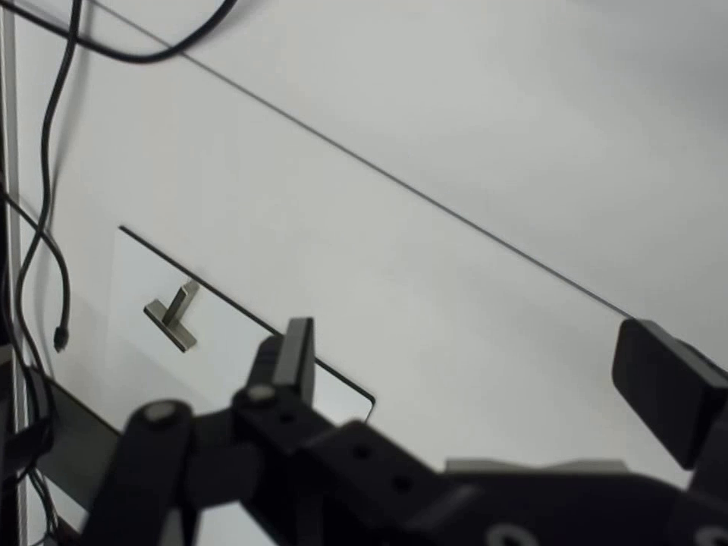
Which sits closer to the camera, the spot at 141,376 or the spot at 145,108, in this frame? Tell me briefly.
It's the spot at 145,108.
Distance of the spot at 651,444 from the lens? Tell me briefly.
Roughly 378 millimetres from the viewpoint.
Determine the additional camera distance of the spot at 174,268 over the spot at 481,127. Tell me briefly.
That's about 209 millimetres.
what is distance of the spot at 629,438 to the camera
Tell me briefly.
384 millimetres.
